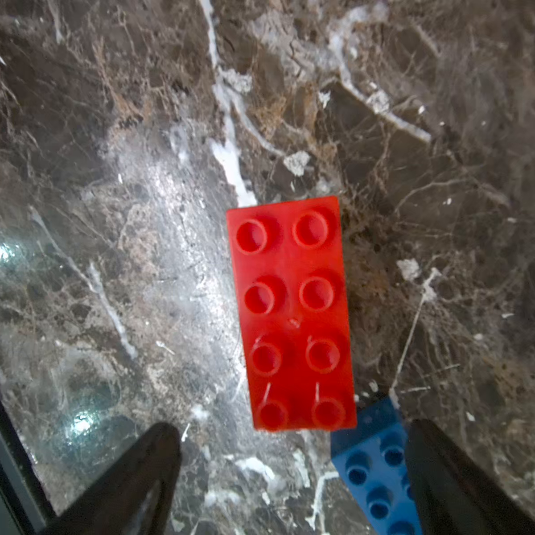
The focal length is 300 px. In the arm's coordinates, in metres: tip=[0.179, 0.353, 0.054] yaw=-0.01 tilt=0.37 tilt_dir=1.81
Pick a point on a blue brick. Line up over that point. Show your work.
Blue brick: at (373, 468)
Where the gripper would land: (303, 372)
Error right in the picture ≈ 0.029 m
Error up in the picture ≈ -0.028 m
Picture right, in the arm's axes = (cos(yaw), sin(yaw)) = (cos(-0.01), sin(-0.01)) = (1.000, -0.010)
Picture up, in the arm's axes = (-sin(yaw), cos(yaw)) = (0.010, 1.000)
Move = error right × picture right + error up × picture up = 0.029 × (1.000, -0.010) + (-0.028) × (0.010, 1.000) = (0.029, -0.028) m
New position = tip + move = (0.179, 0.353) + (0.029, -0.028) = (0.208, 0.325) m
Length of the move = √(0.029² + (-0.028)²) = 0.040 m
Lined up before moving (within 0.02 m)? 0.040 ≥ 0.02, so no
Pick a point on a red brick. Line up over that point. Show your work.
Red brick: at (292, 315)
Where the gripper would land: (303, 372)
Error right in the picture ≈ 0.000 m
Error up in the picture ≈ 0.038 m
Picture right, in the arm's axes = (cos(yaw), sin(yaw)) = (cos(-0.01), sin(-0.01)) = (1.000, -0.010)
Picture up, in the arm's axes = (-sin(yaw), cos(yaw)) = (0.010, 1.000)
Move = error right × picture right + error up × picture up = 0.000 × (1.000, -0.010) + 0.038 × (0.010, 1.000) = (0.000, 0.038) m
New position = tip + move = (0.179, 0.353) + (0.000, 0.038) = (0.179, 0.391) m
Length of the move = √(0.000² + 0.038²) = 0.038 m
Lined up before moving (within 0.02 m)? 0.038 ≥ 0.02, so no
